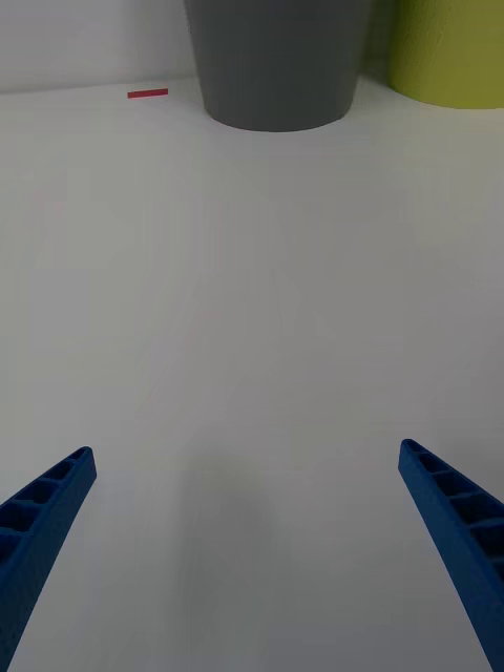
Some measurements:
Of the pair the gray bin at 277,58 and the point at 225,324, the one farther out is the gray bin at 277,58.
Looking through the camera, the point at 345,67 is about 14 inches away.
The point at 377,400 has a depth from the camera of 7 inches.
Along the camera's viewing axis, the point at 437,410 is 7 inches out.
Judging by eye, the point at 154,243 is 11 inches from the camera.
